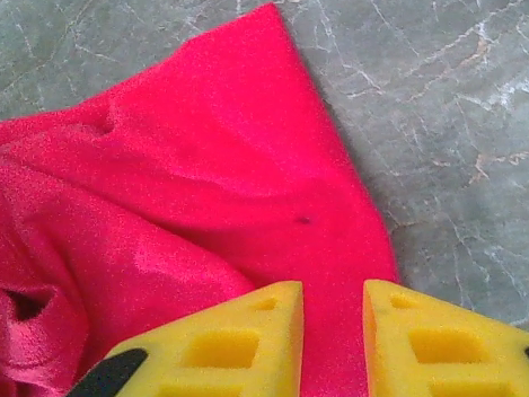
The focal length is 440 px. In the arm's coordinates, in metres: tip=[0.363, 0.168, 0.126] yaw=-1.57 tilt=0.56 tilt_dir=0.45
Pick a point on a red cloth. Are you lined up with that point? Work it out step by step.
Red cloth: pixel (200, 184)
Where the gripper would land: (390, 230)
Offset right in the image ≈ -0.079 m
Offset up in the image ≈ 0.018 m
Image right, in the arm's axes = (cos(yaw), sin(yaw)) = (cos(-1.57), sin(-1.57)) = (0.001, -1.000)
Image up, in the arm's axes = (-sin(yaw), cos(yaw)) = (1.000, 0.001)
Move = offset right × image right + offset up × image up = -0.079 × (0.001, -1.000) + 0.018 × (1.000, 0.001) = (0.018, 0.079) m
Goal = tip + move = (0.363, 0.168) + (0.018, 0.079) = (0.381, 0.247) m
Length of the move = √(0.018² + 0.079²) = 0.081 m
Lined up (within 0.02 m)? 0.081 ≥ 0.02, so no
